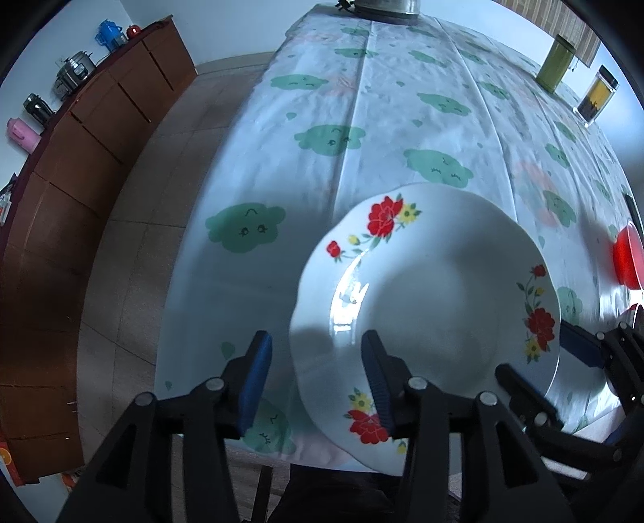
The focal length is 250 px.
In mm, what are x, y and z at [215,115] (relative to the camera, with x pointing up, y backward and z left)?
(1090, -1322, 679)

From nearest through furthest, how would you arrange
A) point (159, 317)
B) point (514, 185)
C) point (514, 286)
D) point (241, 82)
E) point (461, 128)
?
1. point (514, 286)
2. point (514, 185)
3. point (461, 128)
4. point (159, 317)
5. point (241, 82)

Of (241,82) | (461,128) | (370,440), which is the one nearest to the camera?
(370,440)

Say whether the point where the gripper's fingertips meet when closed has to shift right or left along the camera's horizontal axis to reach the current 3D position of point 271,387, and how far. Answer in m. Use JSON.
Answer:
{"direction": "left", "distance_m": 0.031}

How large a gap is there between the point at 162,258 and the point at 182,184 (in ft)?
1.467

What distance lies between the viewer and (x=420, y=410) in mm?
62

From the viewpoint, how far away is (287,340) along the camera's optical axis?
0.557 ft

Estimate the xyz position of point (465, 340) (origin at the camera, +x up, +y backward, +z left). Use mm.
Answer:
(-45, -145, -105)

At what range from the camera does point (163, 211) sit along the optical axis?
3.823ft

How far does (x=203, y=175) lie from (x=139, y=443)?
1412mm

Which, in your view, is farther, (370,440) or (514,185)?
(514,185)

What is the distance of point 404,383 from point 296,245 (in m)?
0.134

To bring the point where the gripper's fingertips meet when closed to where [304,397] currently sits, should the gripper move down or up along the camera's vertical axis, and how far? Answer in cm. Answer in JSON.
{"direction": "down", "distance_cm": 2.9}

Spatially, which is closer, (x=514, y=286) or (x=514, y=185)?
(x=514, y=286)

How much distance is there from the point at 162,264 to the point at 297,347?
123.7 centimetres

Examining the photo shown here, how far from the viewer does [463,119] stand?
0.211 metres

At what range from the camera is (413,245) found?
0.154m

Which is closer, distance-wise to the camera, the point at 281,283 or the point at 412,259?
the point at 412,259

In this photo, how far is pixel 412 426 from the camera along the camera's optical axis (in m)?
0.062

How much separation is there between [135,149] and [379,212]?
196.2cm

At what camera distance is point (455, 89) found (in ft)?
0.751

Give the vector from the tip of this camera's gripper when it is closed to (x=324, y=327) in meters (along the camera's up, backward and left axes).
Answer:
(0.005, -0.006, -0.006)

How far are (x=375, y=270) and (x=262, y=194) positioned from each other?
0.117 meters

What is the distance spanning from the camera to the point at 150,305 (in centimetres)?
104.1

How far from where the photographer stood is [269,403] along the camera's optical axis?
160 millimetres

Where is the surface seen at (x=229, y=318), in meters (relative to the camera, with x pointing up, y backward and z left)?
(-0.033, -0.177, 0.065)

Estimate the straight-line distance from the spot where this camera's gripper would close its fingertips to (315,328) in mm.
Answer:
6
